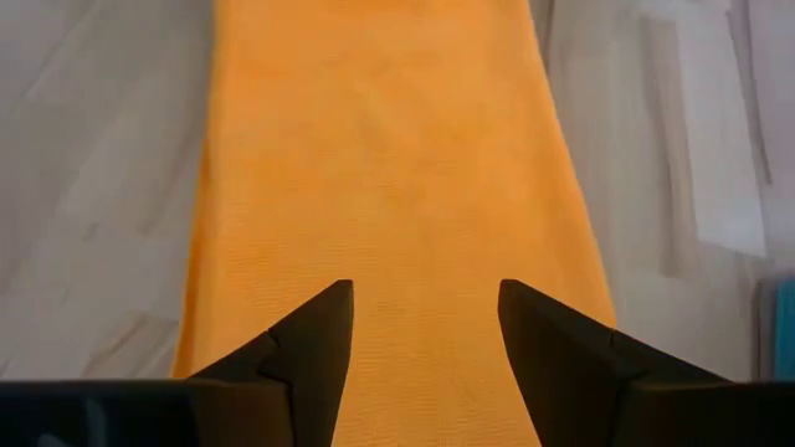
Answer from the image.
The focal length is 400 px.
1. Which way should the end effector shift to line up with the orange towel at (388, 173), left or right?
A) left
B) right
A
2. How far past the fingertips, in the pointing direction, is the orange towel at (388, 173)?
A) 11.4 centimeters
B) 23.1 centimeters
A
